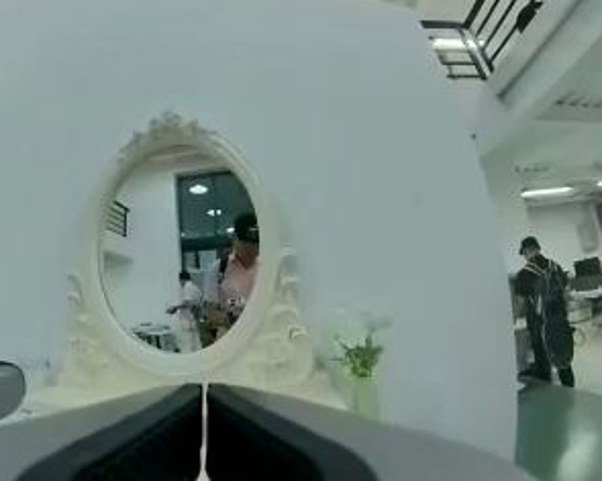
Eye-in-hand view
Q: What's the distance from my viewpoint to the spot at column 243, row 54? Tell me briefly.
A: The spot at column 243, row 54 is at a depth of 91.1 cm.
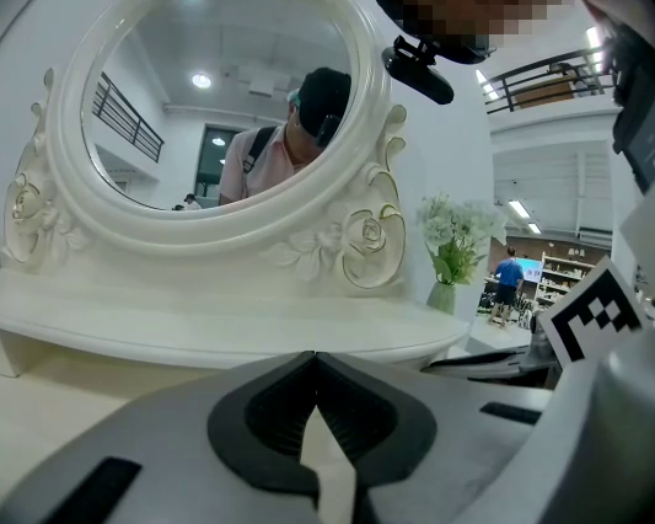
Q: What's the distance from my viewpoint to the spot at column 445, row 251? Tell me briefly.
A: The spot at column 445, row 251 is at a depth of 28.3 cm.
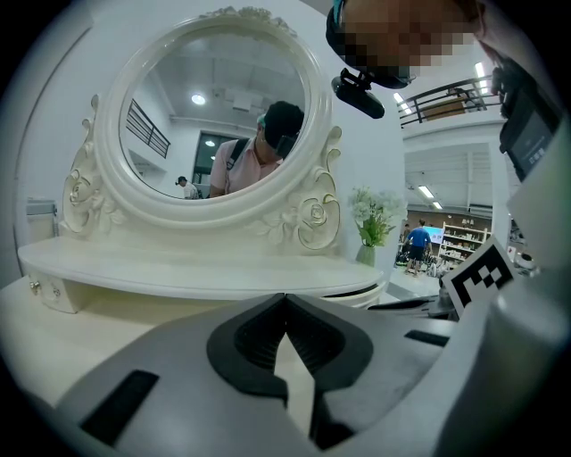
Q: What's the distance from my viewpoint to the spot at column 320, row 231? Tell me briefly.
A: The spot at column 320, row 231 is at a depth of 31.2 cm.
